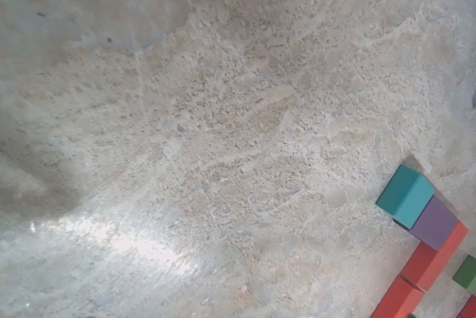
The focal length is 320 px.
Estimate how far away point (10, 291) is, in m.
0.113
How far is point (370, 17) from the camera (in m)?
0.151
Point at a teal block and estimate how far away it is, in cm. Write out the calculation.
Location: (405, 196)
Edges: (393, 216), (420, 174)
Size in pixels = √((420 − 393)² + (216 − 174)²) = 50 px
True size ≈ 2.9 cm
Distance = focal length × true size / size in pixels = 320 × 2.9 / 50 = 18.6 cm
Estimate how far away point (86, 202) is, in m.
0.116
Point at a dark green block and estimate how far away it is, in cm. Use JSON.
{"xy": [470, 277], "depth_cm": 32.3}
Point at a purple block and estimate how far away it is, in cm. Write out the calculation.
Location: (438, 220)
Edges: (423, 242), (447, 207)
Size in pixels = √((447 − 423)² + (242 − 207)²) = 42 px
True size ≈ 2.9 cm
Distance = focal length × true size / size in pixels = 320 × 2.9 / 42 = 22.1 cm
